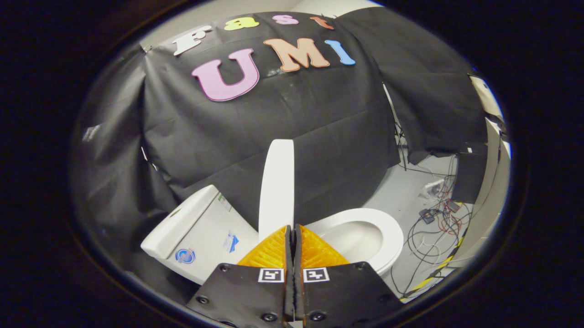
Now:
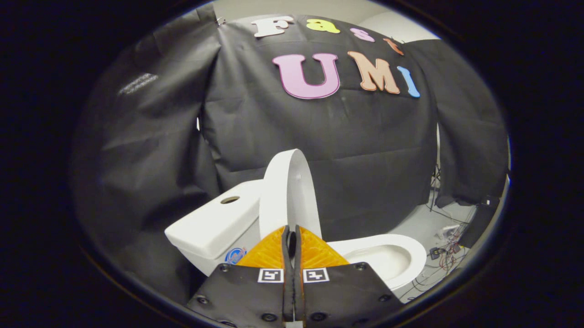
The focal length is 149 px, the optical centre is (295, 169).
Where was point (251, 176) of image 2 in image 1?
[200, 186]
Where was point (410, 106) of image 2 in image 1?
[346, 75]
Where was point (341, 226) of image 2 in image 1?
[309, 208]
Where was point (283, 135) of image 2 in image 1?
[218, 140]
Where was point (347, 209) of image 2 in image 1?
[309, 192]
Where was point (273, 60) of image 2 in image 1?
[192, 73]
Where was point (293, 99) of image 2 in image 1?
[217, 104]
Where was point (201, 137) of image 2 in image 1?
[150, 165]
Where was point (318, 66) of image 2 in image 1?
[235, 65]
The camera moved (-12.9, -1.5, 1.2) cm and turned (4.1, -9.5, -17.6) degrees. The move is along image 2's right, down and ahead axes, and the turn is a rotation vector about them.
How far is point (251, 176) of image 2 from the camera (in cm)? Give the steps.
Same point in image 1: (200, 186)
Lens distortion: too large to triangulate
Depth ≈ 61.4 cm
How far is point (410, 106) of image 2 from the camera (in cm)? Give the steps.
Same point in image 1: (346, 75)
Lens distortion: too large to triangulate
Depth ≈ 62.3 cm
